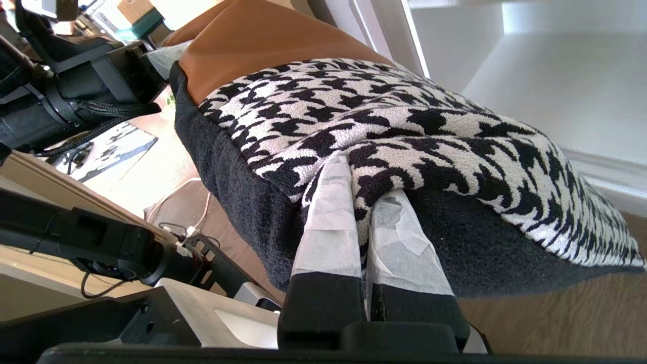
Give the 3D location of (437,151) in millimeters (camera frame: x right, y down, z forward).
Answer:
(46, -13, 132)

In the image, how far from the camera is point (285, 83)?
20.8cm

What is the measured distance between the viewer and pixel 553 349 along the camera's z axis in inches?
26.87

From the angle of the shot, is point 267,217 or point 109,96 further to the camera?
point 109,96

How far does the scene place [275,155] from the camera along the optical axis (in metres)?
0.163

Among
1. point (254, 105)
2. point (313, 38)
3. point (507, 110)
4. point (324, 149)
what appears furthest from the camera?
point (507, 110)

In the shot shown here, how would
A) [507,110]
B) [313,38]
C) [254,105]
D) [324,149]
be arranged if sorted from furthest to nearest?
[507,110], [313,38], [254,105], [324,149]

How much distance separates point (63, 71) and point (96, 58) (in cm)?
3.6

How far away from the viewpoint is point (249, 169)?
0.556 feet

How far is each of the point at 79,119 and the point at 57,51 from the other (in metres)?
0.057

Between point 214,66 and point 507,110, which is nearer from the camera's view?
point 214,66

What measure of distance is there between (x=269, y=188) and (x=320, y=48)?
0.492 ft

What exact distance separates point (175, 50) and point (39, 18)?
11.2 centimetres

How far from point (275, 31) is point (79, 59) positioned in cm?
16.7

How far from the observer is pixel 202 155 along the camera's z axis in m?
0.217

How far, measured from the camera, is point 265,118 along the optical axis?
187 millimetres

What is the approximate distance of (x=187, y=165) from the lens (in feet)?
6.876

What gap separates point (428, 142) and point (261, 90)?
11.8cm

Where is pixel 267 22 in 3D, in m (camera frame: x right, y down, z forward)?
(-0.049, -0.136, 0.274)

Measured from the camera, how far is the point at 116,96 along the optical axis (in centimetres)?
28.3

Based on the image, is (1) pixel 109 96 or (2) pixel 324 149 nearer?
(2) pixel 324 149

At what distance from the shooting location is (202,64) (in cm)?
25.3

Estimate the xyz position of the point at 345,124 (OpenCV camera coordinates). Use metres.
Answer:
(0.010, -0.028, 0.156)
